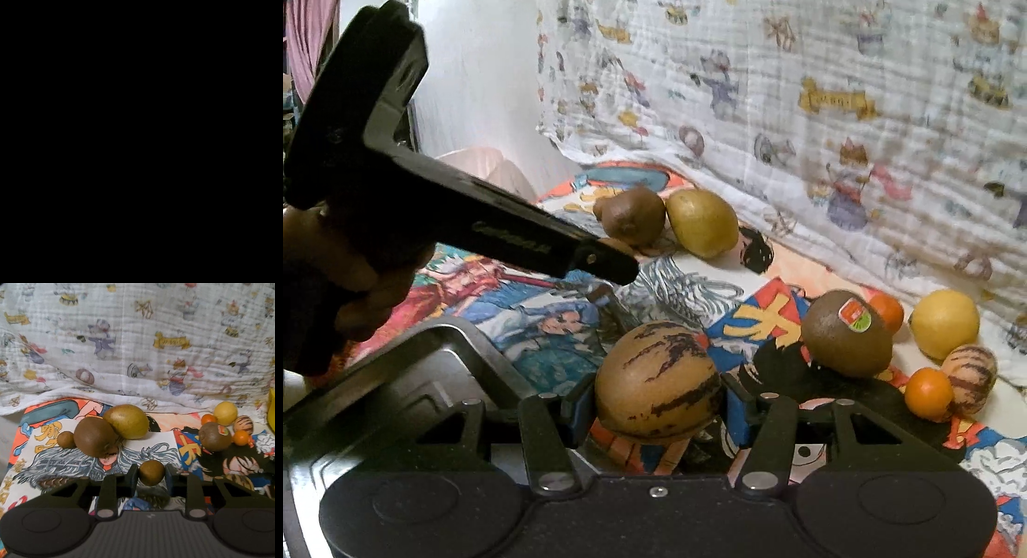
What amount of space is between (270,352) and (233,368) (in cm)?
13.2

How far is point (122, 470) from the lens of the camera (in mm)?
208

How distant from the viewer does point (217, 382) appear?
1.034 ft

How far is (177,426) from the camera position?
0.995 feet

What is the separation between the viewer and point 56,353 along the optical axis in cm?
24.9

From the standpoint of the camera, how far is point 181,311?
0.727 feet

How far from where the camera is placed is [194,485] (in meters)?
0.08

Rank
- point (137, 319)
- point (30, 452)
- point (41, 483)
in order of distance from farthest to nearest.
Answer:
point (137, 319)
point (30, 452)
point (41, 483)

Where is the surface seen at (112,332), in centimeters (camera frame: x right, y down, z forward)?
(-4.5, -15.1, 23.7)

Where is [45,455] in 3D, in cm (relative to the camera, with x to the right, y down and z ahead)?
(-13.9, 5.0, 20.2)

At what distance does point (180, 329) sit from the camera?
24.2 centimetres

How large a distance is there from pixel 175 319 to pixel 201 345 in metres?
0.07

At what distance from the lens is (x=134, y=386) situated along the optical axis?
300mm

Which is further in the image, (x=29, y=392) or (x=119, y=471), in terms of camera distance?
(x=29, y=392)

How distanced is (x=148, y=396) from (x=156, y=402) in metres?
0.02

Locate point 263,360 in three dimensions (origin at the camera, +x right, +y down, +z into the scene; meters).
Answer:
(0.312, -0.162, 0.277)

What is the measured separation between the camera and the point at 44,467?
184 millimetres

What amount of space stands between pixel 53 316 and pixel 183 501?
1.185ft

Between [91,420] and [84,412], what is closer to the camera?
[91,420]

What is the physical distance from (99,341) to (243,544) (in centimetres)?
29.8

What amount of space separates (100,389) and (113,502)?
25.6 cm

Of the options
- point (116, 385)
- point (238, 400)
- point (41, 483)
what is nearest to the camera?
point (41, 483)

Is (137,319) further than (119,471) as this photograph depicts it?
Yes
